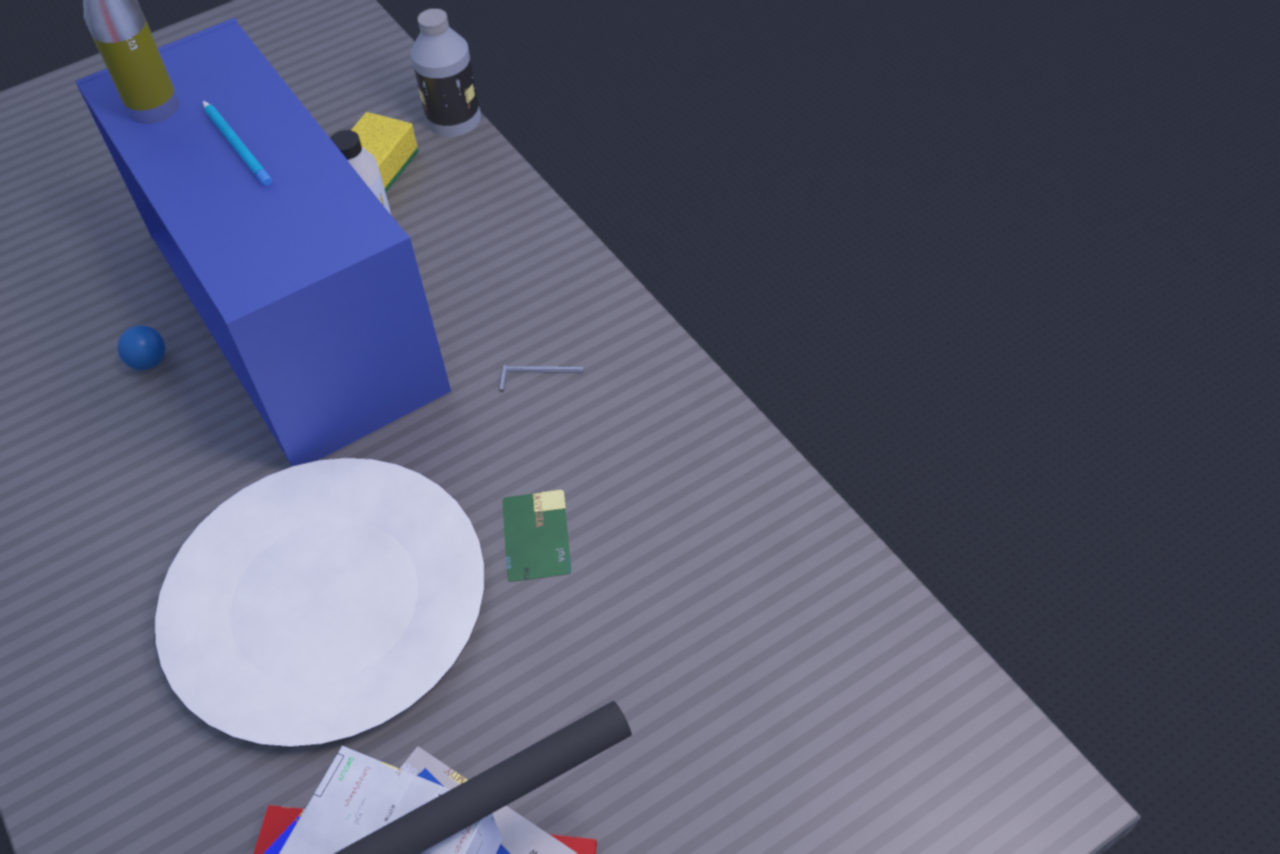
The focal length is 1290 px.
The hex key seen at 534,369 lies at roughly one hundred twenty-one centimetres from the camera.
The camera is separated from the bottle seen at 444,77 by one hundred thirty-six centimetres.
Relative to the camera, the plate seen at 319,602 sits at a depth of one hundred six centimetres.
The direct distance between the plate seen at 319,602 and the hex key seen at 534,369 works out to thirty centimetres.
